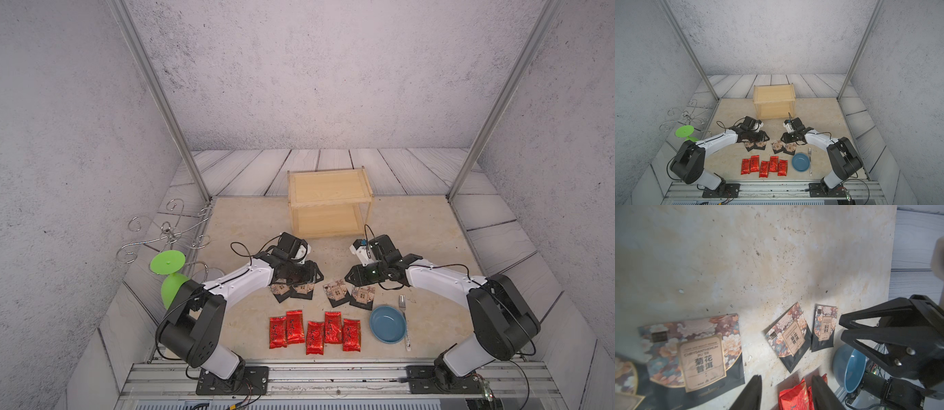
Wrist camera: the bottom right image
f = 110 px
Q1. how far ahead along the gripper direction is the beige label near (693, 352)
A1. roughly 0.027 m

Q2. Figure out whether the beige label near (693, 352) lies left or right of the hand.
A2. left

